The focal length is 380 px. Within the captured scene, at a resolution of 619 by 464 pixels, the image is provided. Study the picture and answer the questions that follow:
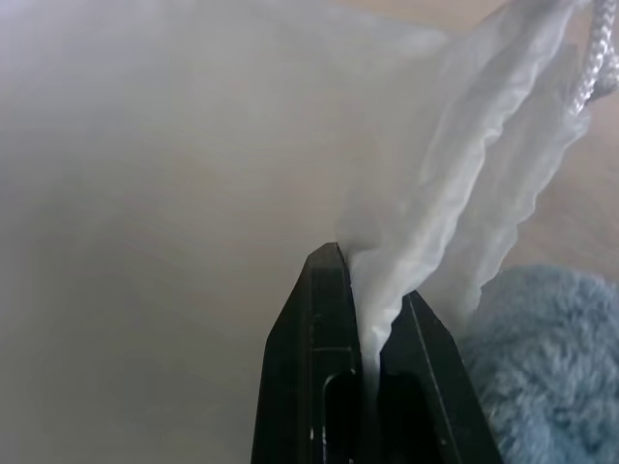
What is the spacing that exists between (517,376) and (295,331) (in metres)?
0.040

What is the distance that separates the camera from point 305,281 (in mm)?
71

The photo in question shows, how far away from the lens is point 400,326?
6.5cm

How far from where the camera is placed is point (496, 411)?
6.4cm

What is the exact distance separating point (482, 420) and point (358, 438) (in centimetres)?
2.0

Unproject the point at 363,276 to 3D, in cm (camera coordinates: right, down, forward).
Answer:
(1.0, 0.8, 7.1)

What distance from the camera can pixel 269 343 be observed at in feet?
0.207

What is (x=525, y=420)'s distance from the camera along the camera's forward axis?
2.47 inches

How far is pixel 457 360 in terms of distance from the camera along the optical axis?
61mm

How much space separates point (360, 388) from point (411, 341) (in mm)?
11

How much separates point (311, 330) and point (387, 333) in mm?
13

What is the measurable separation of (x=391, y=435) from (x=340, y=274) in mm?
28

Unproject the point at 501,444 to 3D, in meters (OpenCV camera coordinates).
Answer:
(0.032, 0.035, 0.062)

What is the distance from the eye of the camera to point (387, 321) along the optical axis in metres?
0.064

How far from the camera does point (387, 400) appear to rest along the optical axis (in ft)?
0.198

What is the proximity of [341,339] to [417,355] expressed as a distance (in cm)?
1.2

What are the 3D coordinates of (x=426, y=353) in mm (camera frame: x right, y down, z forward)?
(19, 19, 61)

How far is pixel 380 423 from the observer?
60 millimetres
